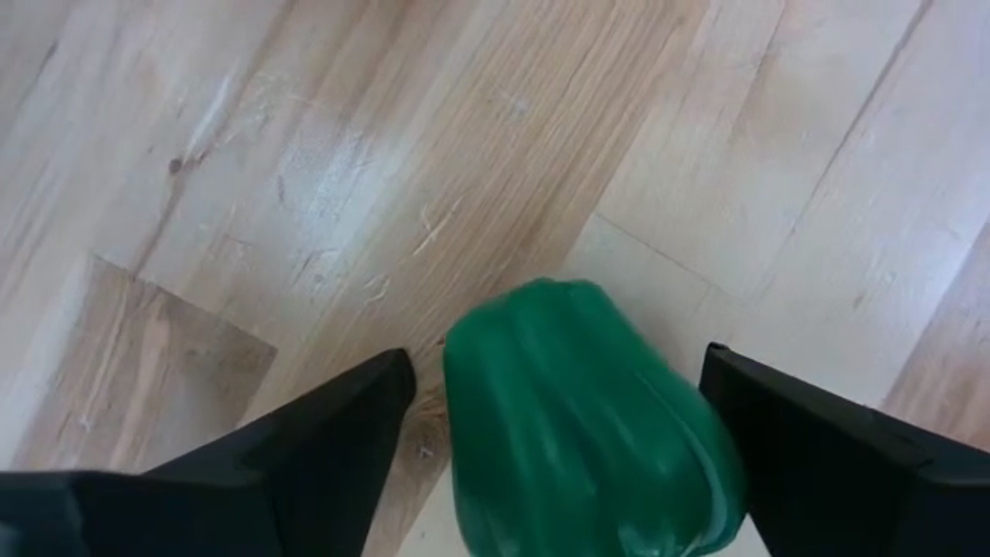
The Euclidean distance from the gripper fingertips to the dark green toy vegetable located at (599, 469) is 3.5 cm.
